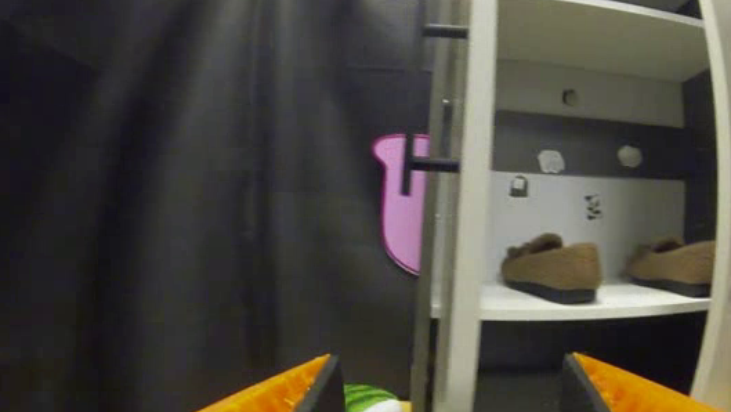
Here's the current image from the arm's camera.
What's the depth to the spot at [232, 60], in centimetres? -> 79.0
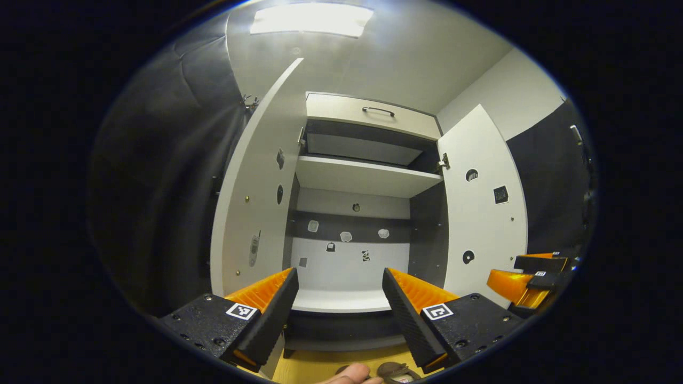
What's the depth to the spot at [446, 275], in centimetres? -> 37.4
